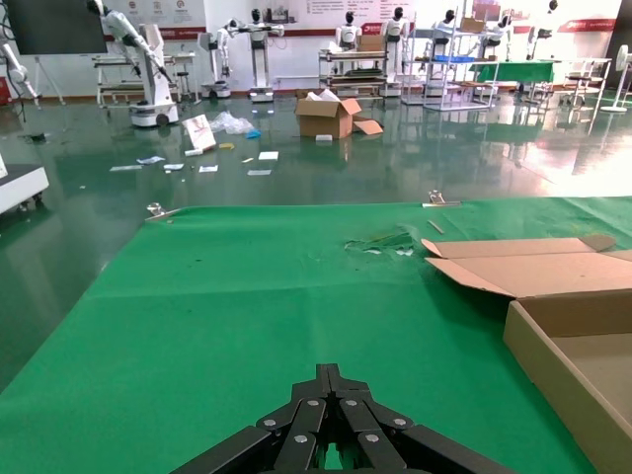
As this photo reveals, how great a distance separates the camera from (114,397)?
1.171 ft

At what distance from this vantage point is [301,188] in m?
2.971

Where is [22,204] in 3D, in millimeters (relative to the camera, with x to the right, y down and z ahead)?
(-2005, -208, 2638)

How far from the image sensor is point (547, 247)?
586mm

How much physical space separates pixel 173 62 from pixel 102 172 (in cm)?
269.1

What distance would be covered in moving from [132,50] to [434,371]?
504.7cm

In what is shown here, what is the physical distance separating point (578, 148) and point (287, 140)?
9.192 feet

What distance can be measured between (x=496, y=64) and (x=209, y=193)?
3.906 m

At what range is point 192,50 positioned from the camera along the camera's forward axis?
5.160 metres

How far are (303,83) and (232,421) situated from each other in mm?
5637

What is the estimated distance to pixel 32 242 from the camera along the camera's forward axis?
2184 mm

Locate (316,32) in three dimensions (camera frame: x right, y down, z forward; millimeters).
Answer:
(43, -2721, 5163)

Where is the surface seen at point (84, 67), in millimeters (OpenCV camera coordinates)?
(-3169, -2318, 5305)

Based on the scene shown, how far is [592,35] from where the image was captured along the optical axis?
5.128 meters

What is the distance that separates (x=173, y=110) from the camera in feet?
15.060

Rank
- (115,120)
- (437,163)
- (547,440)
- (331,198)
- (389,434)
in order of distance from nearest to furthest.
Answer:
(389,434)
(547,440)
(331,198)
(437,163)
(115,120)

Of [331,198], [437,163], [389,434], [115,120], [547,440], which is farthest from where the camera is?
[115,120]

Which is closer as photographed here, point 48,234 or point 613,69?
point 48,234

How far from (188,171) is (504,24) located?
4.014 meters

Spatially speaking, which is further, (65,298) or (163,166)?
(163,166)

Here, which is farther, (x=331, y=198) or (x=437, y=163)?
(x=437, y=163)

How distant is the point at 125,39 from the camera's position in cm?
402.5

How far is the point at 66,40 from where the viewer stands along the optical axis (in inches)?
153.53
